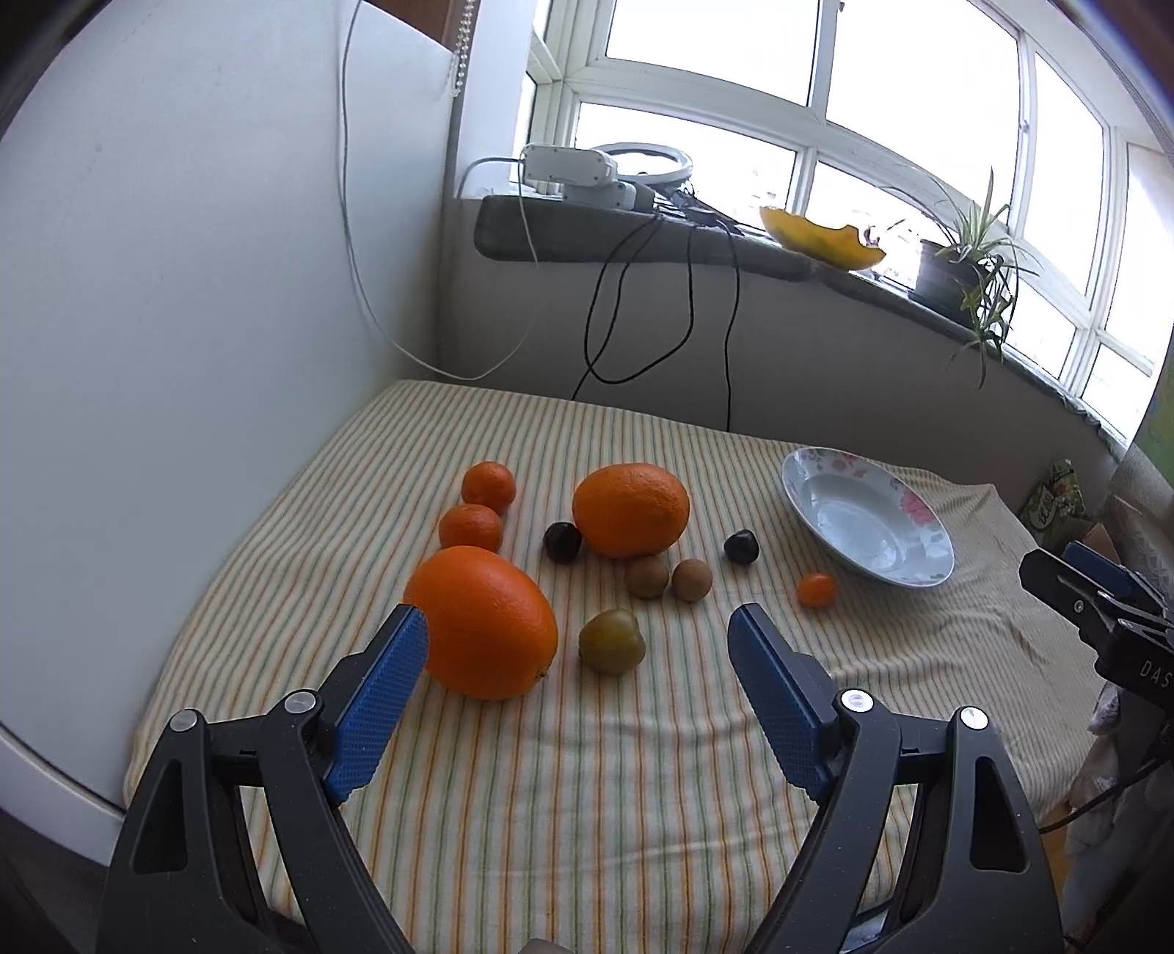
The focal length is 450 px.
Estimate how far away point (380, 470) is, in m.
0.329
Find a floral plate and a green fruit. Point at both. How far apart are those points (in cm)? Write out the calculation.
Floral plate: at (862, 511), depth ~ 36.1 cm
Green fruit: at (609, 641), depth ~ 21.0 cm
Offset across the image ~ 25.4 cm
Depth offset = 36.1 - 21.0 = 15.1 cm
Straight-line distance = sqrt(offset across the image**2 + depth offset**2) = sqrt(25.4**2 + 15.1**2) = 29.5 cm
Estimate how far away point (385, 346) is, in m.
0.428
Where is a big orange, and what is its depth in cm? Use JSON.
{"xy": [491, 621], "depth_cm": 17.5}
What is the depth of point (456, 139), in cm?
41.7
